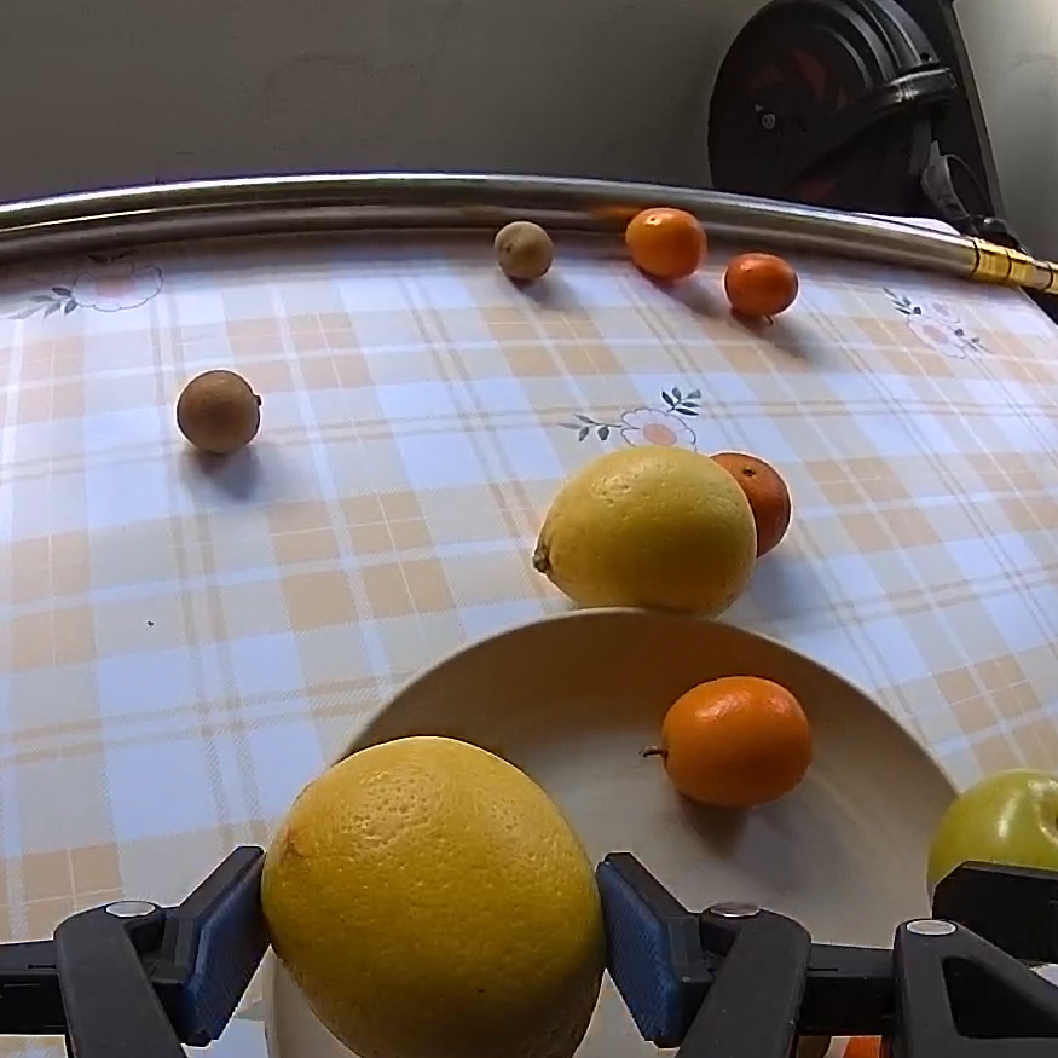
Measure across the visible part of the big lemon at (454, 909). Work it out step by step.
Real size ≈ 4.6 cm
Endpoints: (307, 1001), (574, 835)
Size in pixels = √((574 − 307)² + (1001 − 835)²) = 314 px
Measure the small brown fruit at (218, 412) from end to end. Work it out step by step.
Real size ≈ 2.6 cm
Endpoints: (190, 441), (248, 383)
Size in pixels = √((248 − 190)² + (441 − 383)²) = 82 px
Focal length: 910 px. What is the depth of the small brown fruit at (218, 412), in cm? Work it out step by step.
Depth = focal length × real size / size in pixels = 910 × 2.6 / 82 = 28.9 cm
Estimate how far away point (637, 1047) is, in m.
0.199
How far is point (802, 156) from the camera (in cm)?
108.3
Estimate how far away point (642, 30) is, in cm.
121.2
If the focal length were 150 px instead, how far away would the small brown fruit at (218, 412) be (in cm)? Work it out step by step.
Depth = focal length × real size / size in pixels = 150 × 2.6 / 82 = 4.8 cm
